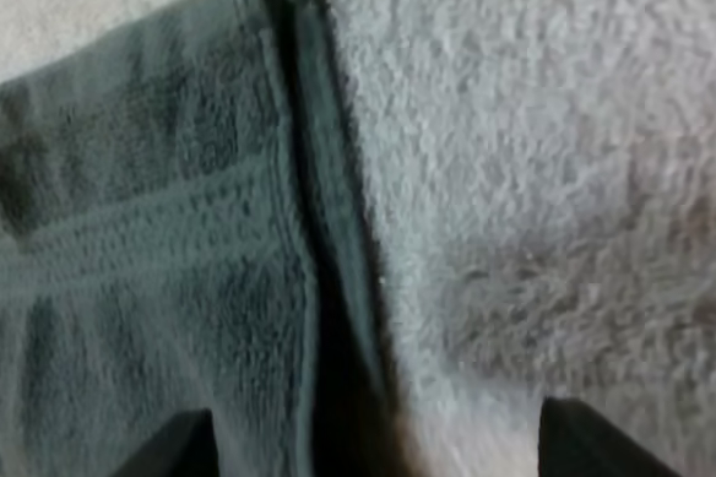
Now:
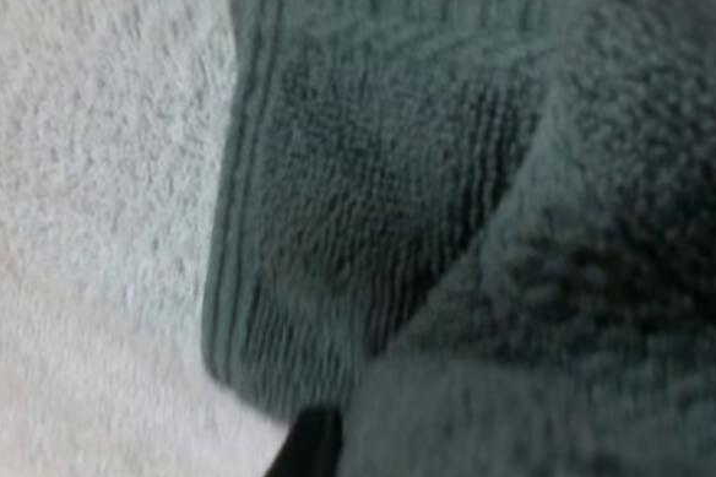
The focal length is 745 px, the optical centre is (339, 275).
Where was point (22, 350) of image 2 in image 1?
out of view
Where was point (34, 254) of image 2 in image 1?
out of view
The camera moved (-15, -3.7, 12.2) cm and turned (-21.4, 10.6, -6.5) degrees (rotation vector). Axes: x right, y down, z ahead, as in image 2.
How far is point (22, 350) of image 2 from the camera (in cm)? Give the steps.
In image 1: out of view, so can't triangulate
Depth by eye ≈ 23.6 cm
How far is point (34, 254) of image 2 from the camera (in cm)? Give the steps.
In image 1: out of view, so can't triangulate
Depth by eye ≈ 21.0 cm
